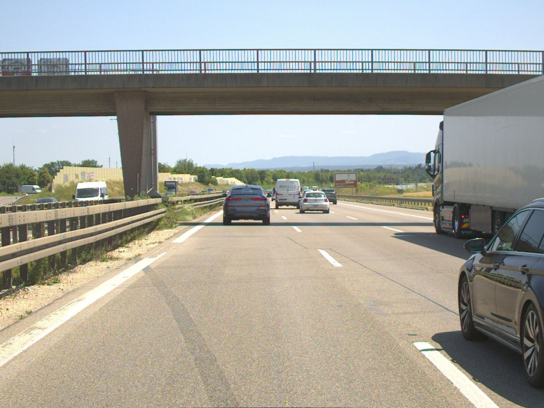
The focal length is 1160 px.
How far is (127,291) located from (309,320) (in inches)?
181

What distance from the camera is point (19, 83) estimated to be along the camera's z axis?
4838cm

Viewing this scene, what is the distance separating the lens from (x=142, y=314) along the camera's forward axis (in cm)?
1443

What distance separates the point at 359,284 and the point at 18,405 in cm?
1125

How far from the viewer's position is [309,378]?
9.62 meters

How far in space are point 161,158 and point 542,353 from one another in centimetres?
5083

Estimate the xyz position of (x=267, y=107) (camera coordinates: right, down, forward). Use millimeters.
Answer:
(-200, -4068, 49681)

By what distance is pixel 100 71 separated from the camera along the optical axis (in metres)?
58.7

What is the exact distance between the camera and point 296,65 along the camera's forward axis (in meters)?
48.6

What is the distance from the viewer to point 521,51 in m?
48.6

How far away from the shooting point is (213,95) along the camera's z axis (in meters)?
49.7

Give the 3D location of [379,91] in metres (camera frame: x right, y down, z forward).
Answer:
(4.57, -4.74, 49.51)

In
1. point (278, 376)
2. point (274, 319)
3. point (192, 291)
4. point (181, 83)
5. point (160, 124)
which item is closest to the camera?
point (278, 376)

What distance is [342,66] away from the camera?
53.3 metres

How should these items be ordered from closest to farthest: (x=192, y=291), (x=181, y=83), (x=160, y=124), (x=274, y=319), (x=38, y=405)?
(x=38, y=405) < (x=274, y=319) < (x=192, y=291) < (x=181, y=83) < (x=160, y=124)

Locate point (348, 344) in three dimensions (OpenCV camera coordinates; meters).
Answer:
(0.77, 1.41, 11.74)

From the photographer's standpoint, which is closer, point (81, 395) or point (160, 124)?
point (81, 395)

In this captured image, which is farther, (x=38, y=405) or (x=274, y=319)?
(x=274, y=319)

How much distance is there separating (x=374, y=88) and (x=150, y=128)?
31.5ft

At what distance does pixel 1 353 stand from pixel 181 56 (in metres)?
38.3

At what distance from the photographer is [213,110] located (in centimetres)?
4968

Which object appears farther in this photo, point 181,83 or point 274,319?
point 181,83

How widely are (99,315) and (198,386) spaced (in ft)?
17.8
